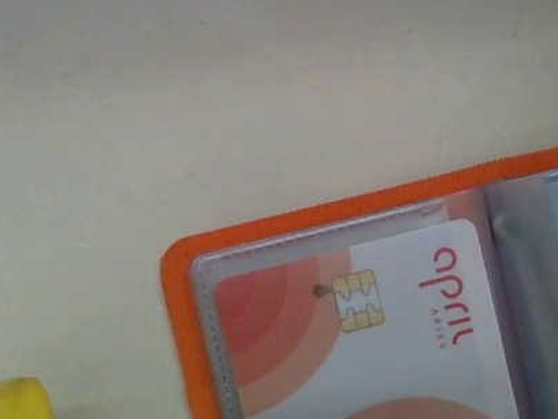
In the real scene, point (235, 226) and point (445, 232) are separated by 1.8 inches, point to point.
In the real scene, point (4, 393) and point (420, 207) are separated by 3.4 inches, point to point.
In the real scene, point (320, 414) and point (285, 130) are separated by 2.4 inches, point to point.
Measured from the camera, point (285, 130) is 4.6 inches away.
The distance from the camera to point (445, 232) minus the distance to point (4, 393) comes out to 1.2 inches.
